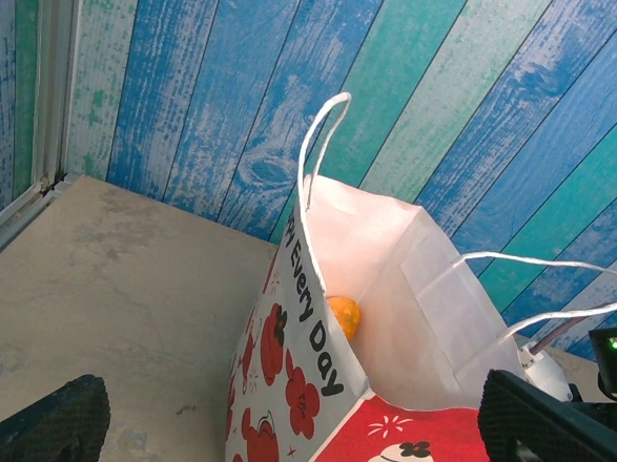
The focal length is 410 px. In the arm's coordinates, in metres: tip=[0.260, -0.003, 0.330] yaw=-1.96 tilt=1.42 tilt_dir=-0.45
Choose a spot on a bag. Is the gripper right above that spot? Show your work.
Bag: pixel (313, 436)
Spot straight below the gripper: below the image
Offset right in the image ≈ 0.060 m
Offset up in the image ≈ 0.065 m
Image right, in the arm's axes = (cos(yaw), sin(yaw)) = (cos(-1.96), sin(-1.96)) = (-0.379, -0.925)
Image up, in the arm's axes = (-sin(yaw), cos(yaw)) = (0.925, -0.379)
Move = offset right · image right + offset up · image up = 0.060 · (-0.379, -0.925) + 0.065 · (0.925, -0.379) = (0.037, -0.080) m
Target = tip + move = (0.260, -0.003) + (0.037, -0.080) = (0.297, -0.083) m
Distance to move = √(0.037² + (-0.080)²) = 0.088 m
Lined up (within 0.02 m)? 0.088 ≥ 0.02, so no
